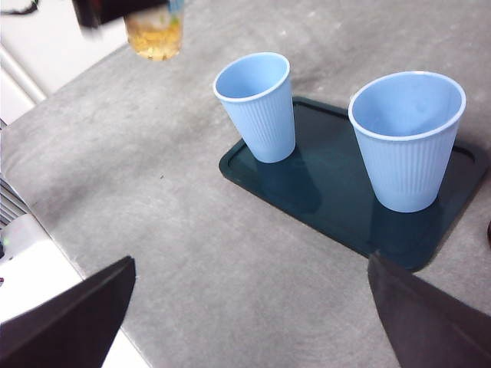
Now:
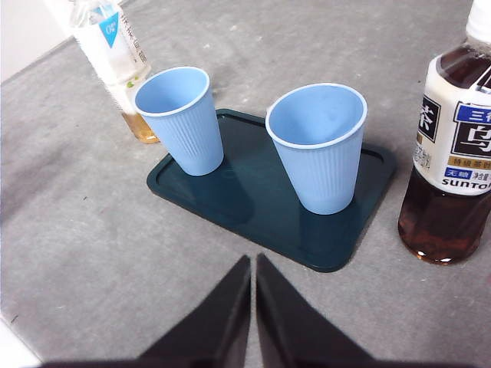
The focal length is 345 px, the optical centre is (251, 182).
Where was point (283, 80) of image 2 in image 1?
[362, 69]
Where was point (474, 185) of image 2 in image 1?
out of view
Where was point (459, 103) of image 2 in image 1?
out of view
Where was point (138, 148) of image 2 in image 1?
[212, 132]
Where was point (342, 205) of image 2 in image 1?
[424, 203]
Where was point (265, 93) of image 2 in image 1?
[342, 81]
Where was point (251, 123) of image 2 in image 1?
[325, 112]
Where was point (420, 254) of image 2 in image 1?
out of view
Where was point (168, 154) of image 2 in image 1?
[241, 140]
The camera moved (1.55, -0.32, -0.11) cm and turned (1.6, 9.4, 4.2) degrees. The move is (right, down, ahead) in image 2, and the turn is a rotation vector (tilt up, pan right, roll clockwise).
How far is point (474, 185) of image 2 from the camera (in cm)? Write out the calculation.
In image 1: out of view, so can't triangulate
Depth ≈ 21.5 cm
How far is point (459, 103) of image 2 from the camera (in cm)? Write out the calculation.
In image 1: out of view, so can't triangulate
Depth ≈ 18.1 cm
